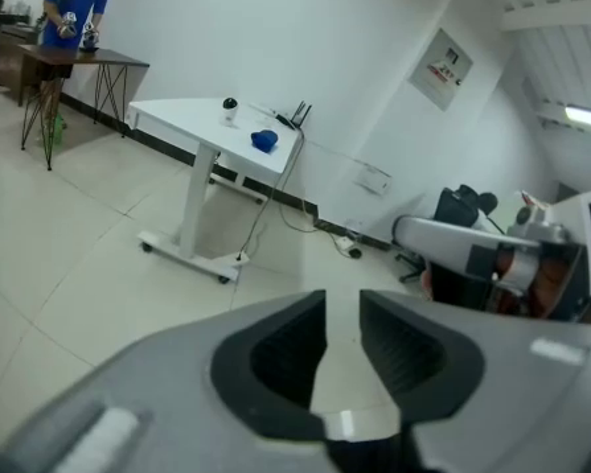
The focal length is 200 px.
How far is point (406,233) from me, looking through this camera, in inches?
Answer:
About 5 in.
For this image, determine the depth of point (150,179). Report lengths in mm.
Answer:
About 1373 mm.
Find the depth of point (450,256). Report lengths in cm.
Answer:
About 10 cm.
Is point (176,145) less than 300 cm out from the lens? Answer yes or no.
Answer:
Yes.
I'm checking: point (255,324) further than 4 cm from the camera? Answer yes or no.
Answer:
Yes.
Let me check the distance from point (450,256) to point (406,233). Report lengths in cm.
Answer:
About 3 cm.
